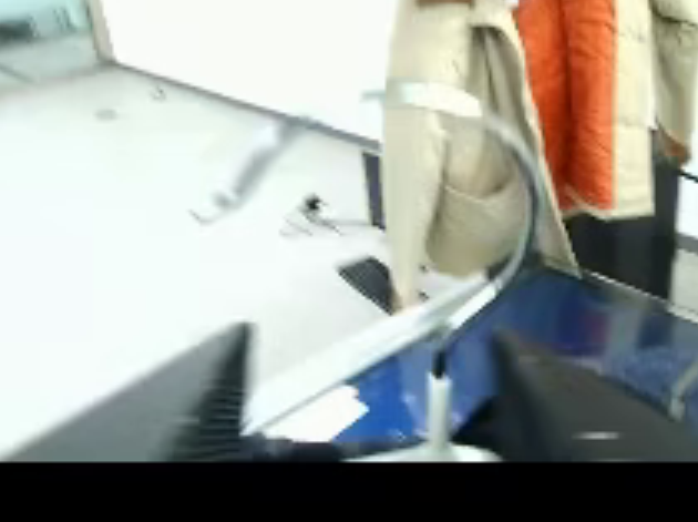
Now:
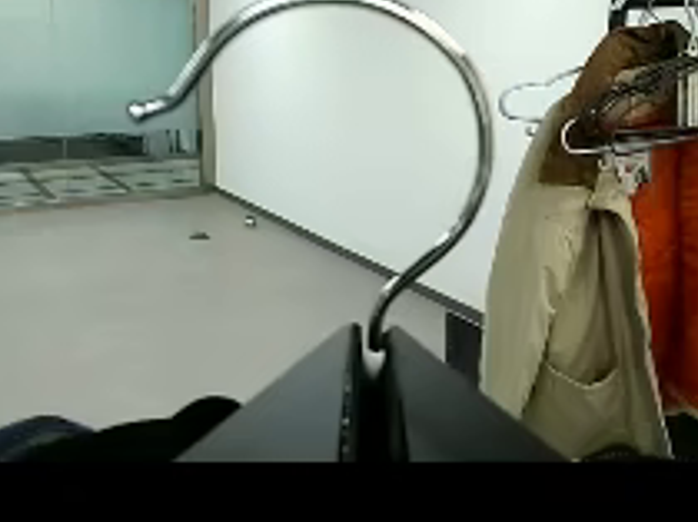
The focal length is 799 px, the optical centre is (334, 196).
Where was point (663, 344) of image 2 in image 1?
[557, 149]
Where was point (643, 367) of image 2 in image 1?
[538, 174]
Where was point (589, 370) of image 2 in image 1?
[488, 185]
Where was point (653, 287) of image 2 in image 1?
[543, 96]
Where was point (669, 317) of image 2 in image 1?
[561, 123]
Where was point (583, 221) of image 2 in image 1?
[466, 39]
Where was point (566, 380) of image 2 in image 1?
[467, 199]
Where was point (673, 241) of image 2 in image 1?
[557, 47]
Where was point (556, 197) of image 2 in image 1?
[437, 19]
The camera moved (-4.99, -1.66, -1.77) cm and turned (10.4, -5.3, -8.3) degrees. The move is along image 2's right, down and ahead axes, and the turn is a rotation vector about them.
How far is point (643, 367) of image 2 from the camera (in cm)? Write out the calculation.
In image 1: (538, 174)
Lens distortion: small
With the camera's turn undone = (538, 174) rotated by (-10.4, 5.3, 8.3) degrees = (613, 358)
Disparity in x = 613 − 643 = -30 px
Pixels from centre = 613 − 334 = 279 px
Depth = (focal length × move right − pixels from centre × move ahead) ÷ disparity = (799 × (-4.99) − 279 × (-1.77)) ÷ (-30) = (-3987.01 − (-493.83)) ÷ (-30) = -3493.18 ÷ (-30) = 116.4 cm
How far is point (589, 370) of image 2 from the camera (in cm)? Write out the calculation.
In image 1: (488, 185)
Lens distortion: small
With the camera's turn undone = (488, 185) rotated by (-10.4, 5.3, 8.3) degrees = (559, 361)
Disparity in x = 559 − 589 = -30 px
Pixels from centre = 559 − 334 = 225 px
Depth = (focal length × move right − pixels from centre × move ahead) ÷ disparity = (799 × (-4.99) − 225 × (-1.77)) ÷ (-30) = (-3987.01 − (-398.25)) ÷ (-30) = -3588.76 ÷ (-30) = 119.6 cm
